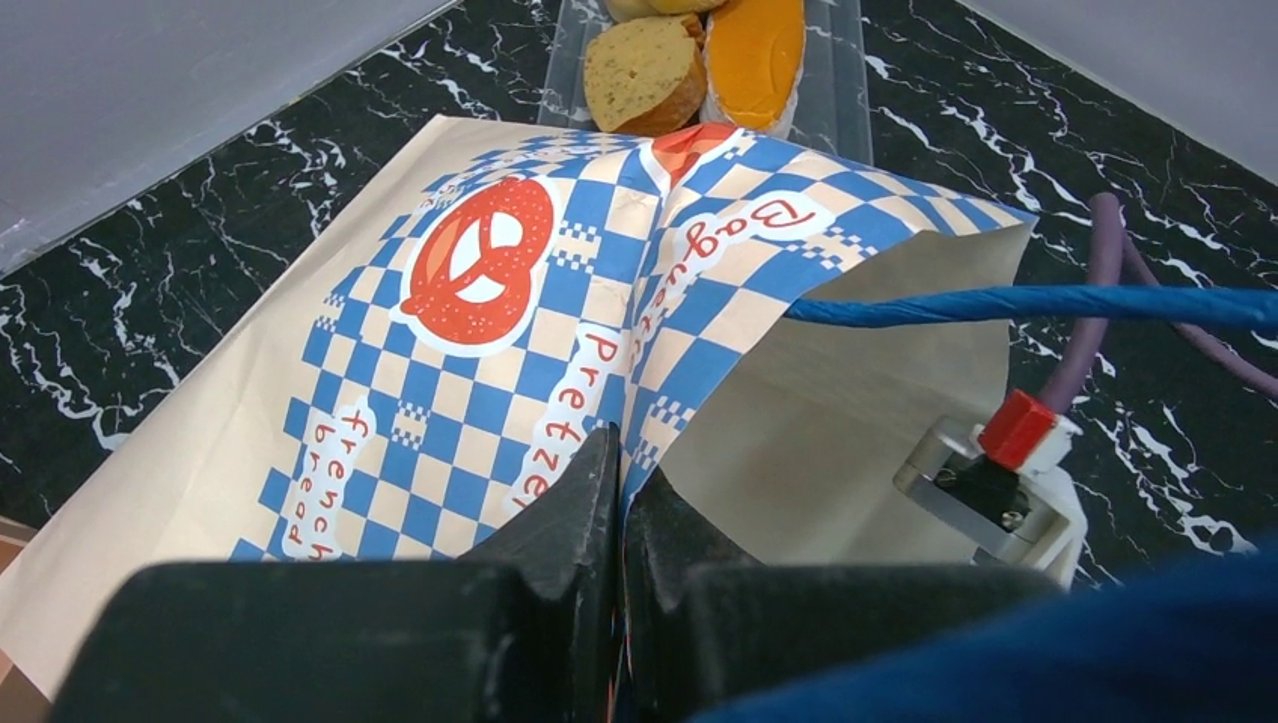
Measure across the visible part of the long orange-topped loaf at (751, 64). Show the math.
Actual size ≈ 6.7 cm
Edges: (705, 60), (800, 69)
Apparent size = √((800 − 705)² + (69 − 60)²) = 95 px
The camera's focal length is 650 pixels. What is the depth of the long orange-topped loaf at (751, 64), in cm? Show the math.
Depth = focal length × actual size / apparent size = 650 × 6.7 / 95 = 45.8 cm
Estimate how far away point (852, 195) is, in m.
0.133
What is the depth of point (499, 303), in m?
0.172
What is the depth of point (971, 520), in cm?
18.0
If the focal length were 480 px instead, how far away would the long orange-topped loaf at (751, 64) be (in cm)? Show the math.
Depth = focal length × actual size / apparent size = 480 × 6.7 / 95 = 33.9 cm
